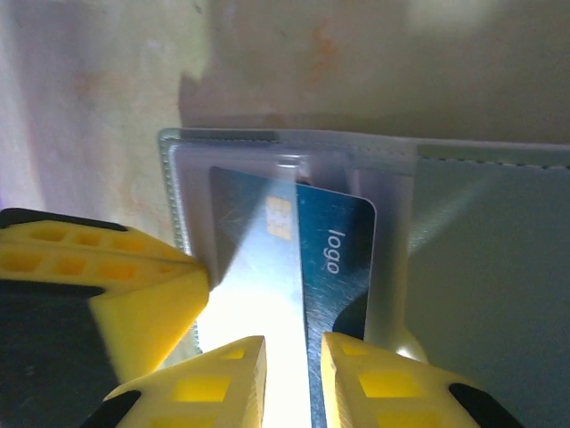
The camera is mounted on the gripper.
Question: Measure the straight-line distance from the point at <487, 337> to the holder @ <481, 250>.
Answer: About 1.9 cm.

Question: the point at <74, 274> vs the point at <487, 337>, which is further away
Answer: The point at <74, 274>.

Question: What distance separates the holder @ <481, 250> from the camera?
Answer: About 6.8 cm.

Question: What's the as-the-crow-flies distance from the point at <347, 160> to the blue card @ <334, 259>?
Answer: About 2.4 cm.

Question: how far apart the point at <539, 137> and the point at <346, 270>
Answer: About 4.6 cm.

